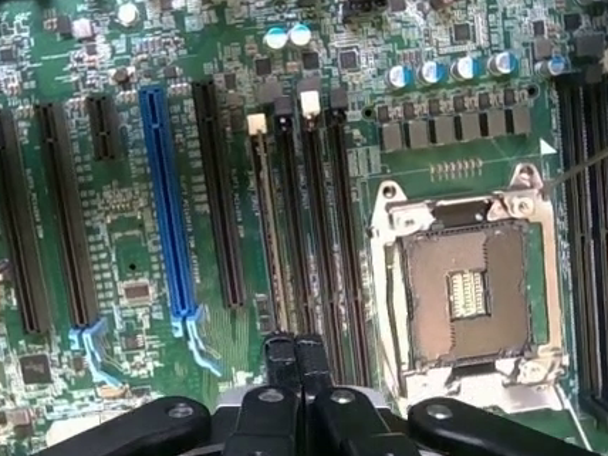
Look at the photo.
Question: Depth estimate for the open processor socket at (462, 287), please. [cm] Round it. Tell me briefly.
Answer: The depth is 24 centimeters.

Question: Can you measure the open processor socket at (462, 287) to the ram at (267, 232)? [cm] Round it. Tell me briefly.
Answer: It comes to 8 centimeters.

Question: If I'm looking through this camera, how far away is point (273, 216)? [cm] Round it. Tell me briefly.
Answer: I'd say 22 centimeters.

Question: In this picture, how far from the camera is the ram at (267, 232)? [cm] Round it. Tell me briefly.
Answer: 22 centimeters, roughly.

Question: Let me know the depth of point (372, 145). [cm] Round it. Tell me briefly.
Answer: Roughly 22 centimeters from the viewpoint.

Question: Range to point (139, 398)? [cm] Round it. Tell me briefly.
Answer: 23 centimeters from the camera.

